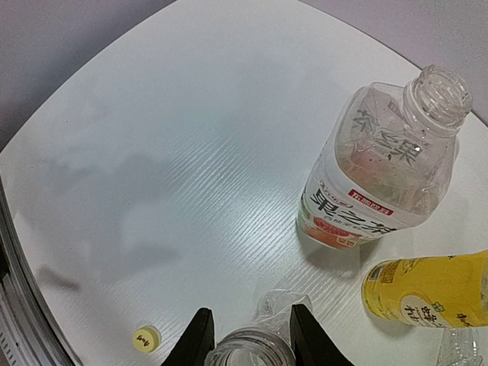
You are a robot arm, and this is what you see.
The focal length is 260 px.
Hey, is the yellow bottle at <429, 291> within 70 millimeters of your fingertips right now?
no
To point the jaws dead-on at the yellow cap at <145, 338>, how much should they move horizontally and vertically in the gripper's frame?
113 millimeters left and 194 millimeters down
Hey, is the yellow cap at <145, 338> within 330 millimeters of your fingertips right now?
yes
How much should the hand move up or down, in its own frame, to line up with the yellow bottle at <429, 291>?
39 millimeters down
